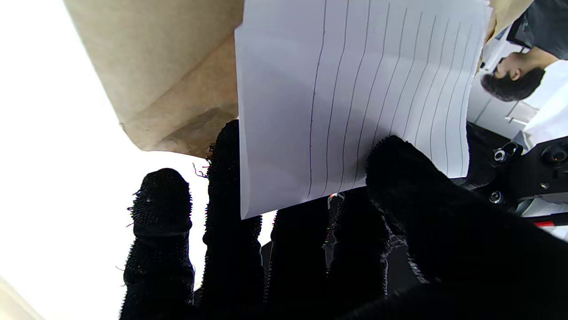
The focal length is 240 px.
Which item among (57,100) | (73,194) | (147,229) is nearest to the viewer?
(147,229)

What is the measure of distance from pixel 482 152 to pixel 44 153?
1.638ft

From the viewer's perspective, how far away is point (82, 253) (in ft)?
1.43

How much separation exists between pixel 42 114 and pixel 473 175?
467 mm

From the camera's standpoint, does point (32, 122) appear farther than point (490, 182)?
Yes

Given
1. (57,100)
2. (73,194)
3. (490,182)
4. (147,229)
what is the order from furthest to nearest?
1. (73,194)
2. (57,100)
3. (490,182)
4. (147,229)

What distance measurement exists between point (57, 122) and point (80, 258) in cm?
27.4

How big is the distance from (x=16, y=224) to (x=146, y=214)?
1.494 ft

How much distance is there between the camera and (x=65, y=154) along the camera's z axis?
339mm

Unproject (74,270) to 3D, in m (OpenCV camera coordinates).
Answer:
(-0.386, 0.208, 0.450)

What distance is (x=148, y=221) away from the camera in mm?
81

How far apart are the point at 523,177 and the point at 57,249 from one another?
2.038ft

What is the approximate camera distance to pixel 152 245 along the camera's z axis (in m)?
0.09

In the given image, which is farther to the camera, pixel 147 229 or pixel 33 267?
pixel 33 267

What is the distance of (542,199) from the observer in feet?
0.52

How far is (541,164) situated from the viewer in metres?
0.16

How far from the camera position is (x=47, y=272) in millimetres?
426

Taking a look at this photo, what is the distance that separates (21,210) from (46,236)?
6.4 centimetres

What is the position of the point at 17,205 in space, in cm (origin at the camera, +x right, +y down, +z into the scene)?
(-38.1, 6.6, 34.5)

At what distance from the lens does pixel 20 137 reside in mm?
305

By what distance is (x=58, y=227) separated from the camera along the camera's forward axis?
1.282 ft

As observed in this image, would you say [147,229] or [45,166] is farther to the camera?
[45,166]

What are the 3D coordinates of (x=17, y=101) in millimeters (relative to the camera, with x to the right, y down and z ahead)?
(-314, -70, 285)
